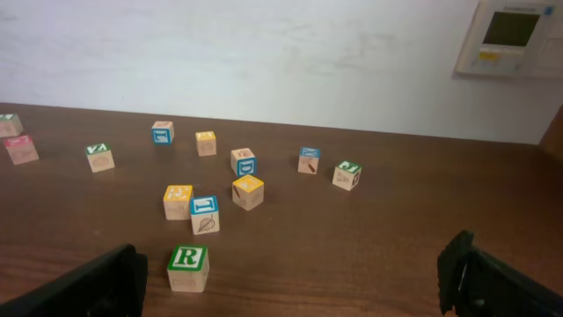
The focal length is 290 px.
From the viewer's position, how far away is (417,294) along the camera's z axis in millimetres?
282

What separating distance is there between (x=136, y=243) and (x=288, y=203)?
0.190 meters

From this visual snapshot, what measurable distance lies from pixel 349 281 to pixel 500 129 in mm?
563

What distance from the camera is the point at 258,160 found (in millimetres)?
485

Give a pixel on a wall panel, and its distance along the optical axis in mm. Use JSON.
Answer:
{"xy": [515, 35], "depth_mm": 518}

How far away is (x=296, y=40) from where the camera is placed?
0.542 metres

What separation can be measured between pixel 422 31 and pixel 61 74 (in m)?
0.727

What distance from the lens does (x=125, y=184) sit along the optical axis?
40.2cm

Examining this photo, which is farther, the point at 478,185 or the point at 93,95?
the point at 93,95

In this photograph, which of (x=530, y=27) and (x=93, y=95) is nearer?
(x=530, y=27)

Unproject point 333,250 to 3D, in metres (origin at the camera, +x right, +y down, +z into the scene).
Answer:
(0.062, 0.105, 0.324)

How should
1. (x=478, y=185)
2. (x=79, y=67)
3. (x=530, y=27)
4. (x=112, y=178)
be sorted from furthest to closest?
1. (x=79, y=67)
2. (x=530, y=27)
3. (x=478, y=185)
4. (x=112, y=178)

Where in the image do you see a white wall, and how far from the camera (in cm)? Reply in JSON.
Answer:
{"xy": [263, 53], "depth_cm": 55.6}

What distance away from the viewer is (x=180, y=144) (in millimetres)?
513

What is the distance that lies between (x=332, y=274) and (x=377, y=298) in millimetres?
47

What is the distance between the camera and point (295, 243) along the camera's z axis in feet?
1.080

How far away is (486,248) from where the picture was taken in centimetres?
34.4

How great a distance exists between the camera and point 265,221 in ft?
1.175

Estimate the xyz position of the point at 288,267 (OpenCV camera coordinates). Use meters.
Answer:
(0.010, 0.115, 0.300)
